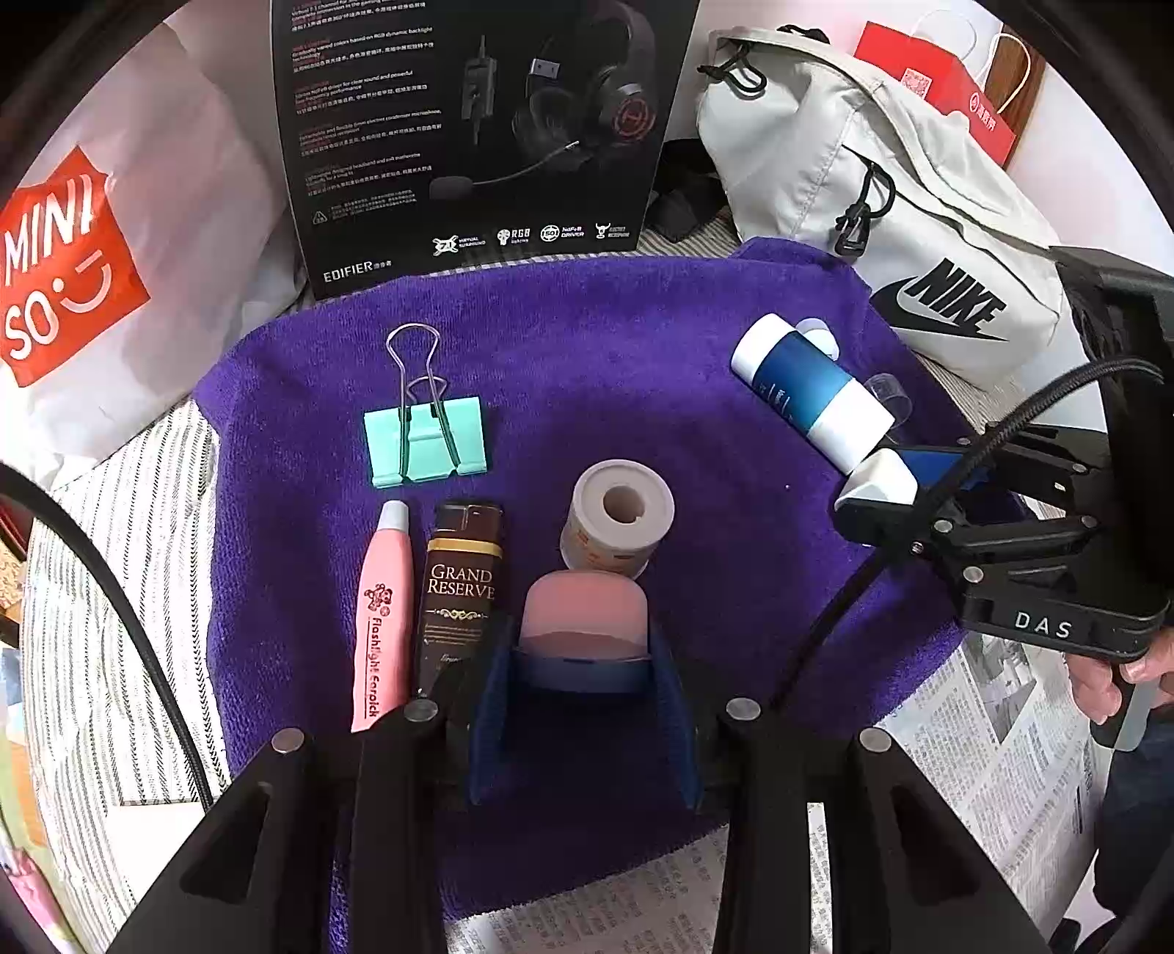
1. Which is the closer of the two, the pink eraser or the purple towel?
The pink eraser.
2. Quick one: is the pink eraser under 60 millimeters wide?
Yep.
